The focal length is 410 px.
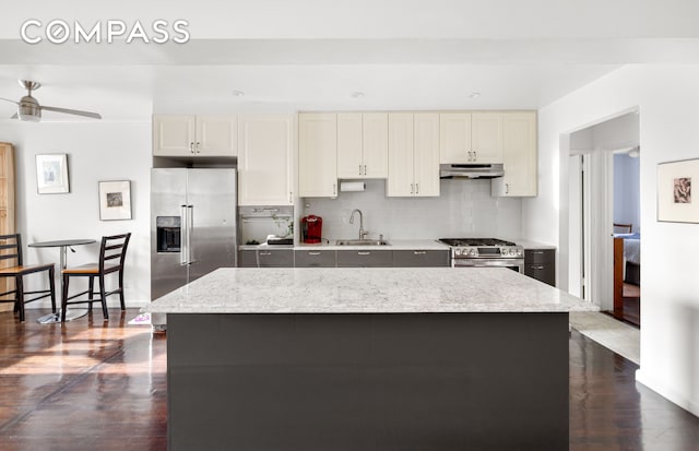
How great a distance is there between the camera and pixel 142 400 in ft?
8.92

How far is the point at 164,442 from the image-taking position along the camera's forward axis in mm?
2234

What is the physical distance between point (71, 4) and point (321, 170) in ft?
9.43

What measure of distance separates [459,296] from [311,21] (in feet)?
4.87

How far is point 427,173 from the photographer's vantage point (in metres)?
4.64

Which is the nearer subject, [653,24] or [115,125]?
[653,24]

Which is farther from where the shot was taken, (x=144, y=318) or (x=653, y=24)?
(x=144, y=318)

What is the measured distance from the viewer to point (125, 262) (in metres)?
5.22

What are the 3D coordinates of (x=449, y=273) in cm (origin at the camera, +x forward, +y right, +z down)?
(247, 61, 29)

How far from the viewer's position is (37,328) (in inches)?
171

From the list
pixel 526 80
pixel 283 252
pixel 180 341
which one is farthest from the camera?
pixel 283 252

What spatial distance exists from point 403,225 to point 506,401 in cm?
329

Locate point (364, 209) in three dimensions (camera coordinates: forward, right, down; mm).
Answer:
(5039, 182, -203)

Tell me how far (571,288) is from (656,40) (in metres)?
3.45

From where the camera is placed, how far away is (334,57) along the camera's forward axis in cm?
220

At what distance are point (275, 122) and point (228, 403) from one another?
3.22 metres

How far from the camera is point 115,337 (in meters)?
4.00

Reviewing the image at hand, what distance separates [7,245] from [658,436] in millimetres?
6318

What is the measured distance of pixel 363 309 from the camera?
1.67 meters

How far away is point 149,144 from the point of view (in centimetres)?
517

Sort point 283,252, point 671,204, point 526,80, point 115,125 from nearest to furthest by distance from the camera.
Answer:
1. point 671,204
2. point 526,80
3. point 283,252
4. point 115,125

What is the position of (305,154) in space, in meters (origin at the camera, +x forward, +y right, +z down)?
(4.60, -0.50, -0.80)

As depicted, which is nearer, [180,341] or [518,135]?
[180,341]
